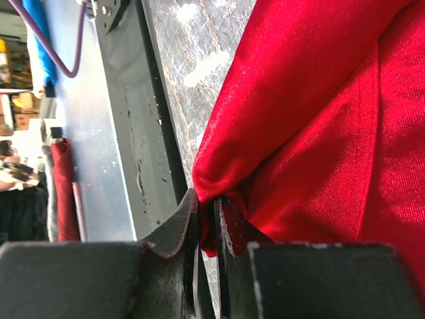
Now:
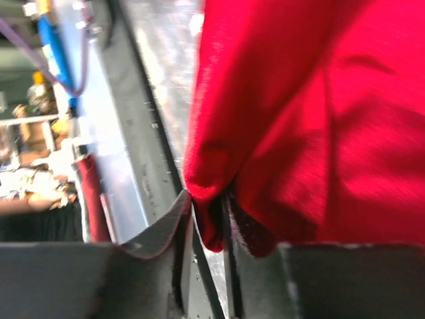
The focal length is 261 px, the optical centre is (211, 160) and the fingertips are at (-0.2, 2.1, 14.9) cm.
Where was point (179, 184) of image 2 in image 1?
[183, 186]
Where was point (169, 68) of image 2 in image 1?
[191, 66]
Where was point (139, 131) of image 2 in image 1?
[139, 124]
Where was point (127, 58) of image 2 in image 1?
[136, 47]
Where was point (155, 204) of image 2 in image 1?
[147, 202]
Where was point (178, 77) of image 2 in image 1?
[202, 78]
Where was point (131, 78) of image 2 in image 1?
[139, 68]
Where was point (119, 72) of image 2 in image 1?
[124, 60]
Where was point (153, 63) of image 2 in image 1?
[170, 58]
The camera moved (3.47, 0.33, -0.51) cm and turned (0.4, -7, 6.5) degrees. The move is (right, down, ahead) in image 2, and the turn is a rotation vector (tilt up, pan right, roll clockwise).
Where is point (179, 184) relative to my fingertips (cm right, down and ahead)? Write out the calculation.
Same point in image 1: (183, 186)
Lens distortion: small
With the camera's turn undone = (183, 186) rotated by (-0.4, 7, -6.5) degrees = (218, 189)
Parallax in x = 218 - 179 = 39 px
Pixels from centre = 218 - 211 = 7 px
Depth = (focal length × move right - pixels from centre × move ahead) / parallax = (261 × 3.47 - 7 × (-0.51)) / 39 = (905.67 - (-3.57)) / 39 = 909.24 / 39 = 23.3 cm
Right of the camera = (x - centre x) × depth / focal length = (179 - 211) × 23.3 / 261 = -2.9 cm
Down from the camera = (y - centre y) × depth / focal length = (184 - 160) × 23.3 / 261 = 2.1 cm
Offset = (right, down, depth) - fingertips = (-2.9, 2.1, 23.3) - (-0.2, 2.1, 14.9) = (-2.7, 0.0, 8.4) cm
Between the fingers? no
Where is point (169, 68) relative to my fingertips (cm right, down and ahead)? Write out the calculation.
Same point in image 1: (191, 66)
Lens distortion: small
With the camera's turn undone = (191, 66) rotated by (-0.4, 7, -6.5) degrees = (213, 69)
Parallax in x = 213 - 169 = 44 px
Pixels from centre = 213 - 211 = 2 px
Depth = (focal length × move right - pixels from centre × move ahead) / parallax = (261 × 3.47 - 2 × (-0.51)) / 44 = (905.67 - (-1.02)) / 44 = 906.69 / 44 = 20.6 cm
Right of the camera = (x - centre x) × depth / focal length = (169 - 211) × 20.6 / 261 = -3.3 cm
Down from the camera = (y - centre y) × depth / focal length = (68 - 160) × 20.6 / 261 = -7.3 cm
Offset = (right, down, depth) - fingertips = (-3.3, -7.3, 20.6) - (-0.2, 2.1, 14.9) = (-3.1, -9.4, 5.7) cm
Between the fingers? no
